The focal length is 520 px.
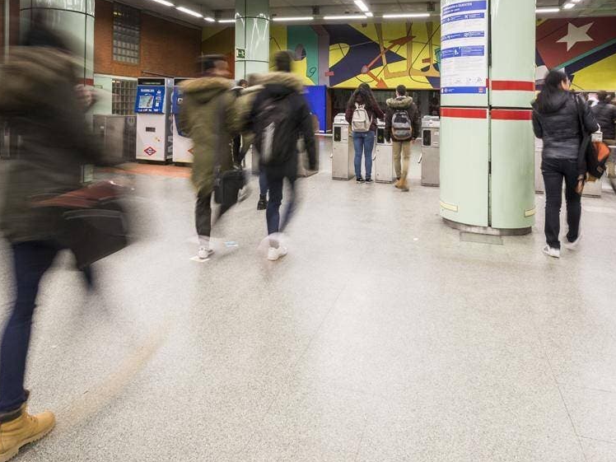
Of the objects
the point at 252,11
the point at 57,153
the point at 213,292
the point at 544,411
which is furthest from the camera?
the point at 252,11

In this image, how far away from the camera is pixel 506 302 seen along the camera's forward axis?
10.9 feet

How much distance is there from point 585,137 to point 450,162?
135cm

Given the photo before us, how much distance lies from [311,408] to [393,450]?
14.6 inches

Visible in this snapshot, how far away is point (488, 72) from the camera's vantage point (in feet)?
16.5

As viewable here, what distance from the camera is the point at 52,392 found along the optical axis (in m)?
2.12

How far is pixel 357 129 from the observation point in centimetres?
827

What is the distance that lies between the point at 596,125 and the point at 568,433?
10.2ft

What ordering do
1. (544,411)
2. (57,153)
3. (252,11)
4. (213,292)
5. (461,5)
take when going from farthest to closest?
(252,11) → (461,5) → (213,292) → (544,411) → (57,153)

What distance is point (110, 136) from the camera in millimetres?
2299

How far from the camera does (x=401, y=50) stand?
67.6 feet

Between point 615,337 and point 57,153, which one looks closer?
point 57,153

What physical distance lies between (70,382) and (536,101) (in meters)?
4.03

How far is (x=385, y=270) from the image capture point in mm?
3941

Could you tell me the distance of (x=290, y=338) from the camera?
2700mm

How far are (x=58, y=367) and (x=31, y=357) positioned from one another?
0.18 m

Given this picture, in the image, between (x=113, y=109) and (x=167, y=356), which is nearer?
(x=167, y=356)

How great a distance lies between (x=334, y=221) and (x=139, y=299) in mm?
2878

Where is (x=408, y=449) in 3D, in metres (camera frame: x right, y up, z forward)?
(0.34, -0.75, 1.85)

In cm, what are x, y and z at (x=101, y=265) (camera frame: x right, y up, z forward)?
(-145, -24, 361)

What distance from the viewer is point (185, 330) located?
274cm

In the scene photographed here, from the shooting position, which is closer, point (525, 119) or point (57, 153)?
point (57, 153)

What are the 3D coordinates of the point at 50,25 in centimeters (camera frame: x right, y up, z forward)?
(-87, 69, 168)
